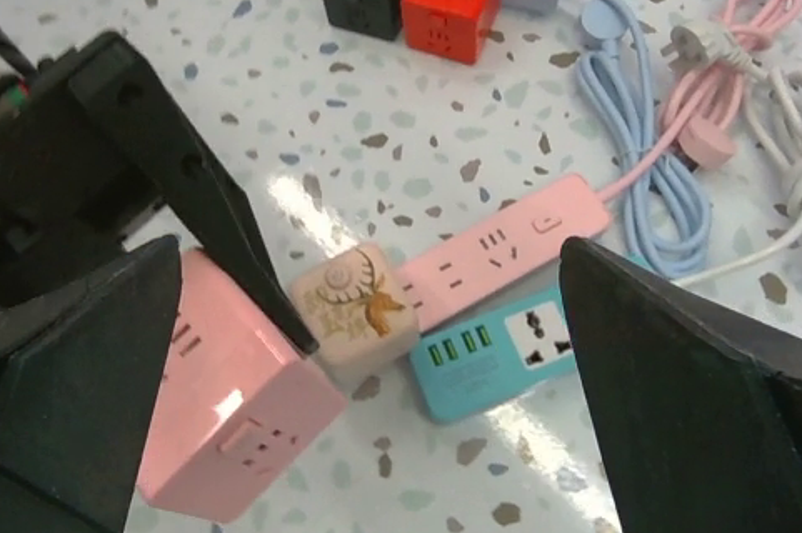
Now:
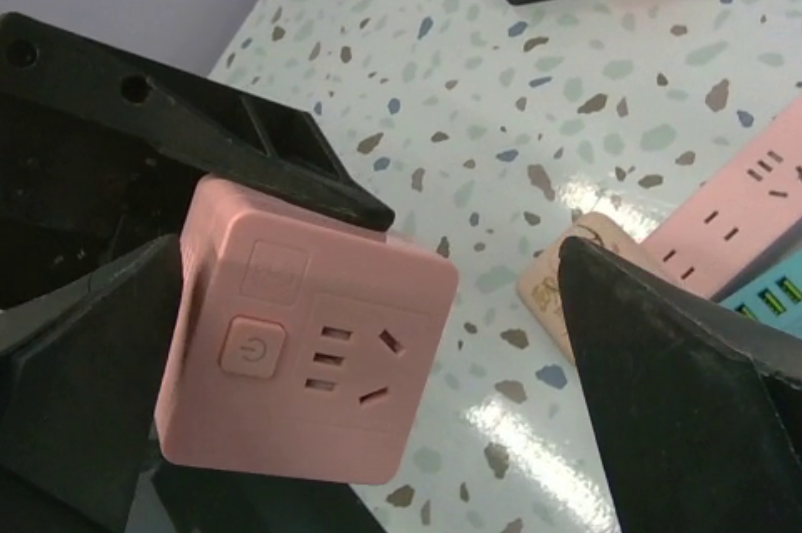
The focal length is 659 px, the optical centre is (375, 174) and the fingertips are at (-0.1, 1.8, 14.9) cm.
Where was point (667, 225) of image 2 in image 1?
[411, 263]
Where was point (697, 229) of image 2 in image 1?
[433, 272]
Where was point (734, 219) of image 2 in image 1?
[461, 272]
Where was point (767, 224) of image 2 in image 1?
[482, 283]
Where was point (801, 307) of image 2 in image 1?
[486, 350]
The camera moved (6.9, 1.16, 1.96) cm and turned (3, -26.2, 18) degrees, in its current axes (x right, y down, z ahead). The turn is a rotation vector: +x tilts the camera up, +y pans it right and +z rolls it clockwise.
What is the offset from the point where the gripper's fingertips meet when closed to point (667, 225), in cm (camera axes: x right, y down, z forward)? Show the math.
In image 1: (411, 263)
Lens distortion: small
Corrected for the turn = (411, 263) rotated by (-3, 26.2, -18) degrees = (780, 244)
Disparity in x = 780 - 667 = 113 px
Pixels from centre = 780 - 375 = 405 px
Depth = (focal length * move right - pixels from centre * move ahead) / disparity = (659 * 6.9 - 405 * 1.96) / 113 = (4547.1 - 793.8) / 113 = 3753.3 / 113 = 33.2 cm
Right of the camera = (x - centre x) * depth / focal length = (667 - 375) * 33.2 / 659 = 14.7 cm
Down from the camera = (y - centre y) * depth / focal length = (225 - 174) * 33.2 / 659 = 2.6 cm
Offset = (right, down, depth) - fingertips = (14.7, 2.6, 33.2) - (-0.1, 1.8, 14.9) = (14.8, 0.8, 18.3) cm
If I closed now, would that point be between the fingertips? no
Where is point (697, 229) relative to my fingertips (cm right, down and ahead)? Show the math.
In image 1: (433, 272)
Lens distortion: small
Corrected for the turn = (433, 272) rotated by (-3, 26.2, -18) degrees = (813, 247)
Disparity in x = 813 - 697 = 116 px
Pixels from centre = 813 - 375 = 438 px
Depth = (focal length * move right - pixels from centre * move ahead) / disparity = (659 * 6.9 - 438 * 1.96) / 116 = (4547.1 - 858.48) / 116 = 3688.62 / 116 = 31.8 cm
Right of the camera ~ 15.7 cm
Down from the camera ~ 2.6 cm
Offset = (right, down, depth) - fingertips = (15.7, 2.6, 31.8) - (-0.1, 1.8, 14.9) = (15.8, 0.8, 16.9) cm
If I closed now, would that point be between the fingertips? no
